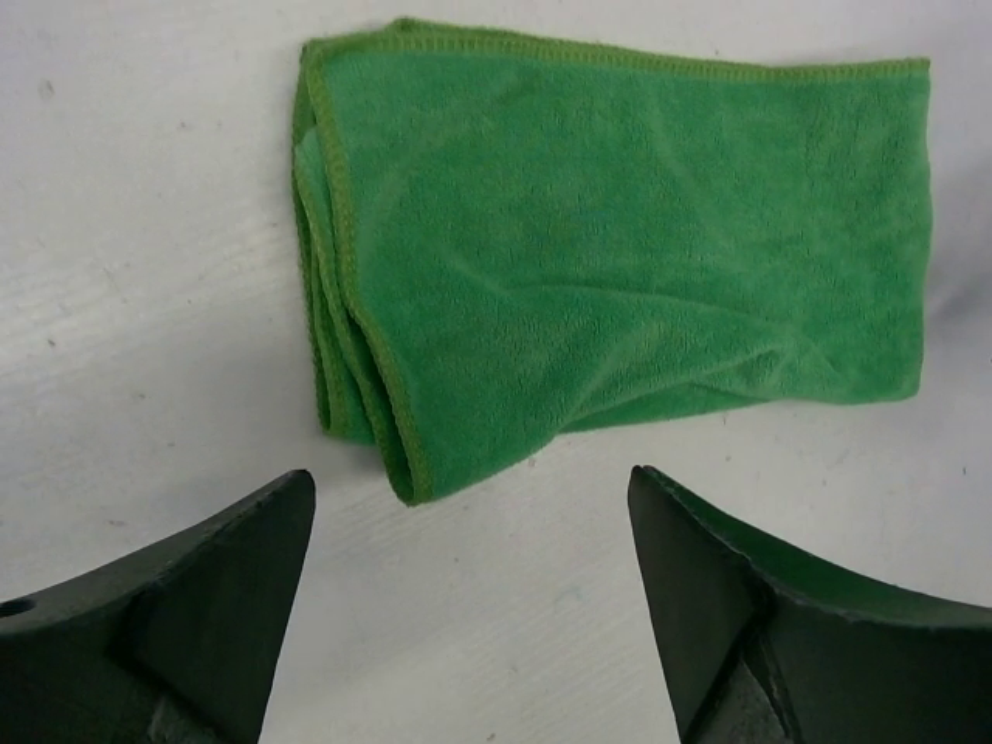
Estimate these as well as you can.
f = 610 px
**Question:** Which direction and how far sideways to align the fingertips with the green towel at (563, 236) in centimeters? Roughly is fine. Format: JSON Use signs: + is right.
**Answer:** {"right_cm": 3}

**Question:** Tell me whether the jaws would still fall short of the green towel at (563, 236) once pushed 24 cm along their axis. Format: JSON
**Answer:** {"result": false}

